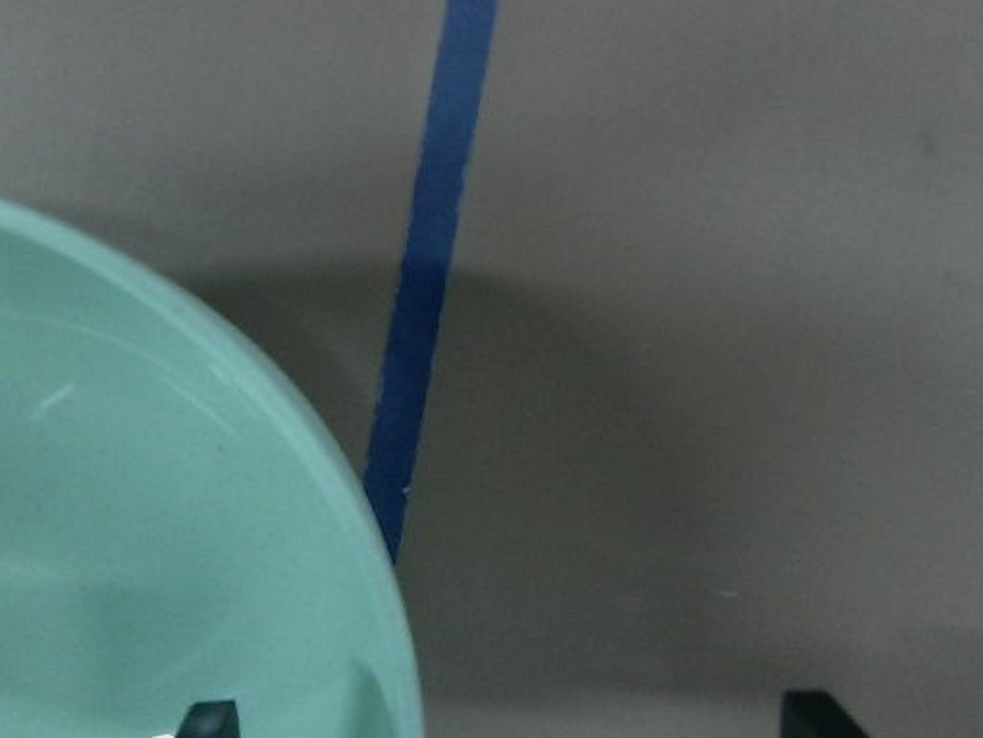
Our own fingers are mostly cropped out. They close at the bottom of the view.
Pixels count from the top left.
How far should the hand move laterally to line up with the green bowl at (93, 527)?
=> Should be 8.1 cm left.
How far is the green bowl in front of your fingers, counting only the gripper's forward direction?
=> Roughly 2.3 cm ahead of the tips.
